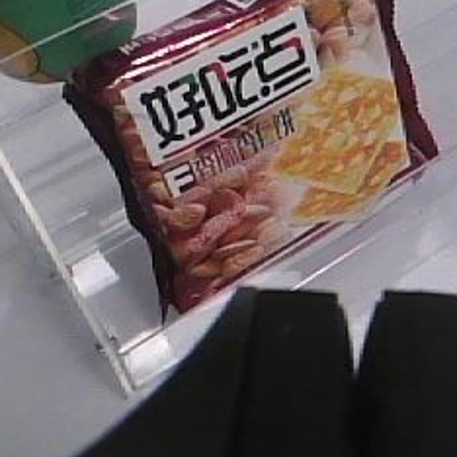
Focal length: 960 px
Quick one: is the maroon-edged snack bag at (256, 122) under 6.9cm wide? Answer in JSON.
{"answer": false}

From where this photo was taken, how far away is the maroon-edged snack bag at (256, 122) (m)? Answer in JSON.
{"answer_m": 0.386}

